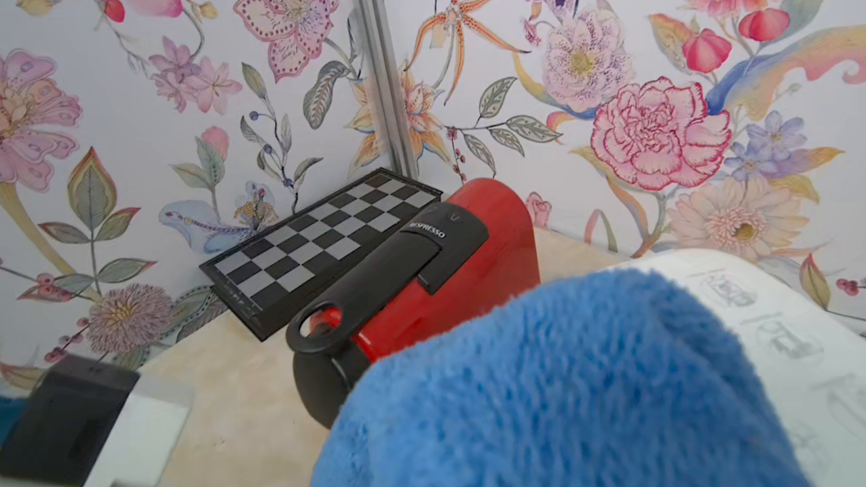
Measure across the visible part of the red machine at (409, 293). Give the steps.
Actual size ≈ 20.6 cm
Edges: (294, 373), (528, 213)
Size in pixels = √((528 - 294)² + (373 - 213)²) = 283 px
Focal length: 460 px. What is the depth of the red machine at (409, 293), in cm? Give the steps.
Depth = focal length · actual size / size in pixels = 460 · 20.6 / 283 = 33.5 cm
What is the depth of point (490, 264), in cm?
34.7
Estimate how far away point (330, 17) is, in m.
0.69
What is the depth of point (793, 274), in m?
0.50
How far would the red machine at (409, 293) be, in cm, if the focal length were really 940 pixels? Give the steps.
Depth = focal length · actual size / size in pixels = 940 · 20.6 / 283 = 68.4 cm
